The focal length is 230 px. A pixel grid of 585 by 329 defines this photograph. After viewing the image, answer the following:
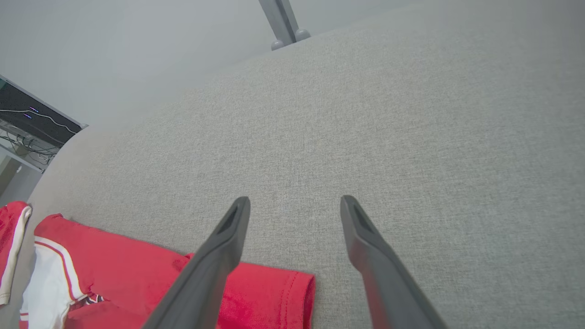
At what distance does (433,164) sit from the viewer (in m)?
0.189

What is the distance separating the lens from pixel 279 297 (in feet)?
0.549

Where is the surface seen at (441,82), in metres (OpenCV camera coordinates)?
(0.153, -0.082, 0.226)

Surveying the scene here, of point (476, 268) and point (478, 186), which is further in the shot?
point (478, 186)

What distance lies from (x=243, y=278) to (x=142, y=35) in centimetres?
76.0

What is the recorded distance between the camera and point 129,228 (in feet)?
0.937

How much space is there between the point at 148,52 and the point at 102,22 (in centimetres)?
13.0

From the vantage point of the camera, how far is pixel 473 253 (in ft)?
0.495

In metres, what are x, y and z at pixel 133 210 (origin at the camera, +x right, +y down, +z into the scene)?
(-0.212, 0.065, 0.298)

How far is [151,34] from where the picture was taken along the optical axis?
0.637m

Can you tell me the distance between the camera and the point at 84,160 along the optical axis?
0.455m

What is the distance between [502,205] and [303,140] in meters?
0.175

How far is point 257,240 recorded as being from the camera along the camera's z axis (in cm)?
21.1

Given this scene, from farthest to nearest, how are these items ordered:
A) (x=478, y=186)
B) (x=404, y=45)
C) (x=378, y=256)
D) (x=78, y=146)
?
1. (x=78, y=146)
2. (x=404, y=45)
3. (x=478, y=186)
4. (x=378, y=256)

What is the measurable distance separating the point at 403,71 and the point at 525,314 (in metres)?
0.232

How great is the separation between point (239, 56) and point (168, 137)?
449 mm

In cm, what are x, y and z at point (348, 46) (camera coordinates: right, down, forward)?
(7.9, -16.2, 31.2)

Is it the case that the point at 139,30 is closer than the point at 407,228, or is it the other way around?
the point at 407,228

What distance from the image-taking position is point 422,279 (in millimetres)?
155

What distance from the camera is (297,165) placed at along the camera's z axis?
0.234 metres

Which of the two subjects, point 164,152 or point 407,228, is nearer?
point 407,228

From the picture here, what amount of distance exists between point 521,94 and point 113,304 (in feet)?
1.453

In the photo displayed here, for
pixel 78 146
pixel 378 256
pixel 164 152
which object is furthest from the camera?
pixel 78 146
